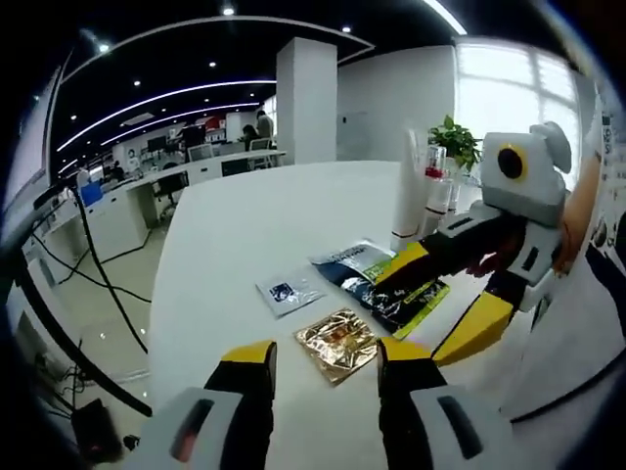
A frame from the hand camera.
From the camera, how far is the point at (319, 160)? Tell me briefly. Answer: The estimated depth of the point at (319, 160) from the camera is 273.8 cm.
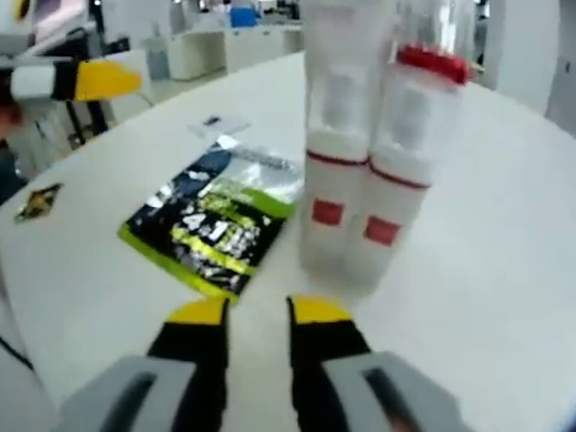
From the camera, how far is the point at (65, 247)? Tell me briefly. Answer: The estimated depth of the point at (65, 247) from the camera is 16.1 cm.
